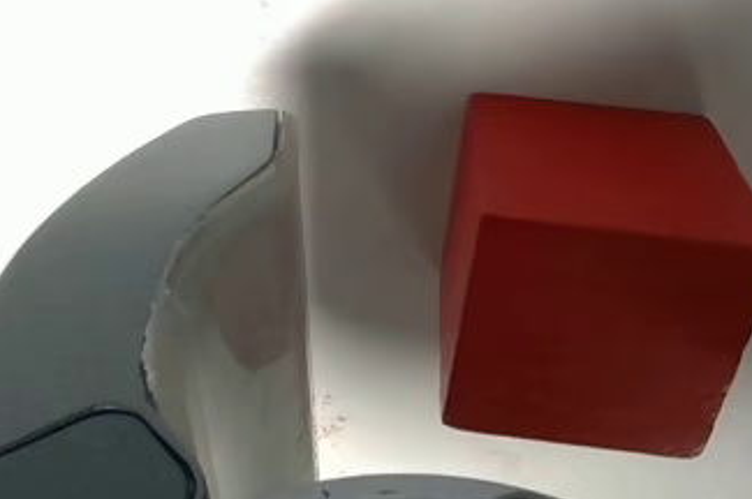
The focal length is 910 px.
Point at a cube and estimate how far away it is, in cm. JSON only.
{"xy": [600, 273], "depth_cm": 12.5}
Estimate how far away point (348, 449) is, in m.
0.204
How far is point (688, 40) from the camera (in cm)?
14.6
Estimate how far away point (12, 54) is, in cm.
16.4
